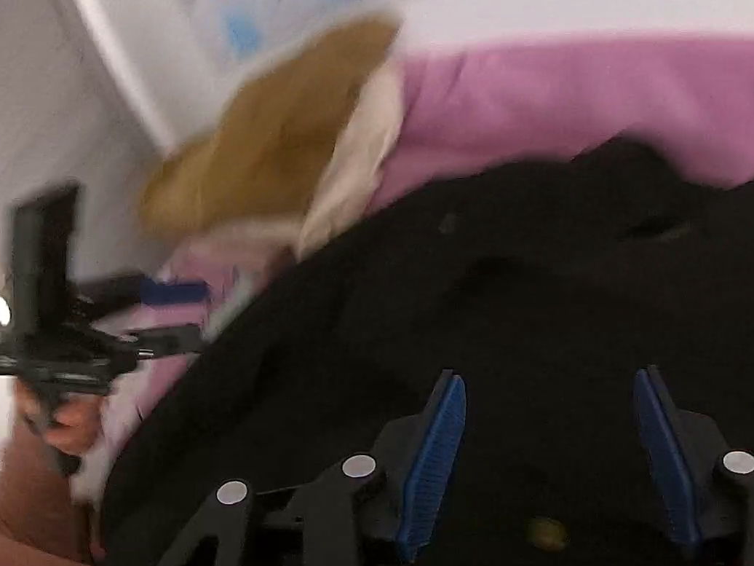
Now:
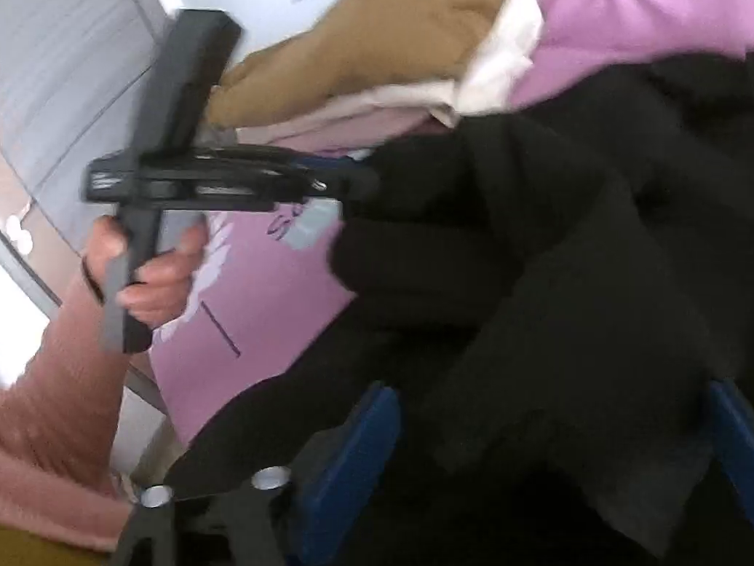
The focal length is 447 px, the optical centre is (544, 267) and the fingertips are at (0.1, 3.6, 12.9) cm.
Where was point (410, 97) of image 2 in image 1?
[270, 230]
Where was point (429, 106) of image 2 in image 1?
[286, 239]
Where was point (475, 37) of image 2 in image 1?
[322, 160]
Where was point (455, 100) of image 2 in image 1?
[303, 234]
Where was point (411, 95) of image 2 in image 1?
[270, 228]
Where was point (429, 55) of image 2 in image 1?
[282, 185]
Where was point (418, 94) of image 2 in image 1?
[276, 227]
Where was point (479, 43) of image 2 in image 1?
[326, 166]
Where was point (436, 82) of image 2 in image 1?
[288, 214]
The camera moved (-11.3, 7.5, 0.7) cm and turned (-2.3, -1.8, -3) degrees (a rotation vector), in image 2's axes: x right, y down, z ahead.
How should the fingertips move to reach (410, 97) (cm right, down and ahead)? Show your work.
Same point in image 1: (270, 230)
Lens distortion: too large to triangulate
Depth ≈ 29.1 cm
Right of the camera ≈ -9.6 cm
Down from the camera ≈ -12.1 cm
From the fingertips = (right, down, depth) - fingertips = (-9.6, -12.1, 29.1) - (0.1, 3.6, 12.9) = (-9.7, -15.7, 16.2) cm
Between the fingers? no
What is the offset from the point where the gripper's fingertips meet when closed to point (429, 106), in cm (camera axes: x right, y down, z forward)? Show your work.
Same point in image 1: (286, 239)
Lens distortion: too large to triangulate
Depth ≈ 29.7 cm
Right of the camera ≈ -8.3 cm
Down from the camera ≈ -11.5 cm
From the fingertips = (right, down, depth) - fingertips = (-8.3, -11.5, 29.7) - (0.1, 3.6, 12.9) = (-8.4, -15.1, 16.8) cm
Between the fingers? no
